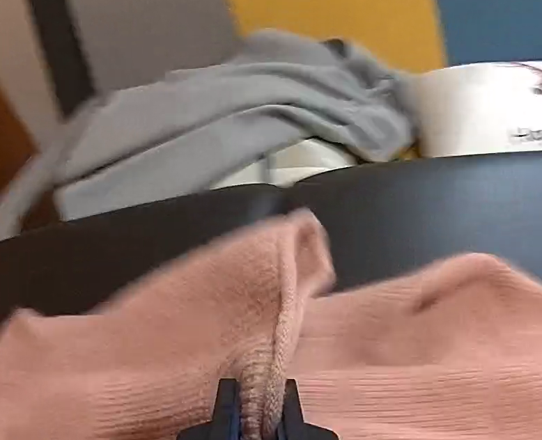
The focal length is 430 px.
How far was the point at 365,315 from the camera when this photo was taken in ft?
0.749

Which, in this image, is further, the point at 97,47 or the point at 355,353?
the point at 97,47

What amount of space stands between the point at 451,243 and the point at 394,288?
0.268ft

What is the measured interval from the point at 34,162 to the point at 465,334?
81.6 centimetres

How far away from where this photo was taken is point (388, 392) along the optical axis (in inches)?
7.26

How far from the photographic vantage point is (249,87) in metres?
0.678

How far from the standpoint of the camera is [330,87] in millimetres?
678

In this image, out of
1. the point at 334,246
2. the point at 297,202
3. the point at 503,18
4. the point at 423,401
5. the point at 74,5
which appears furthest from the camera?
the point at 74,5

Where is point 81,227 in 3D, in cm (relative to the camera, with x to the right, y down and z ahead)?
(-21.5, 0.4, 45.9)

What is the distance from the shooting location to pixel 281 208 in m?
0.372

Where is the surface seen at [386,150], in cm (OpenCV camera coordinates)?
(18.2, -11.4, 66.2)

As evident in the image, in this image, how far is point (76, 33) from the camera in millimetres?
915

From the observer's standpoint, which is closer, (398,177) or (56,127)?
(398,177)

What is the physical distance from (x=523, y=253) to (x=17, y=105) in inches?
58.92

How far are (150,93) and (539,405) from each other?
2.596ft

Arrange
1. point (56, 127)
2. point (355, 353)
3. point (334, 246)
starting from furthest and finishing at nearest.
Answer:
point (56, 127) > point (334, 246) > point (355, 353)

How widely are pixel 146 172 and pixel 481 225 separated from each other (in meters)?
0.505

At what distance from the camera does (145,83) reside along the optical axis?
90.5 cm

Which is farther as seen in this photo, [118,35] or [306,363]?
[118,35]

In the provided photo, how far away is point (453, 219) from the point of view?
0.301m

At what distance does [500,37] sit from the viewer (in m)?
0.717

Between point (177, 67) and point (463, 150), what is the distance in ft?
1.994

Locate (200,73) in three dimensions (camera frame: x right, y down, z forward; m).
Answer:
(-0.126, -0.274, 0.761)
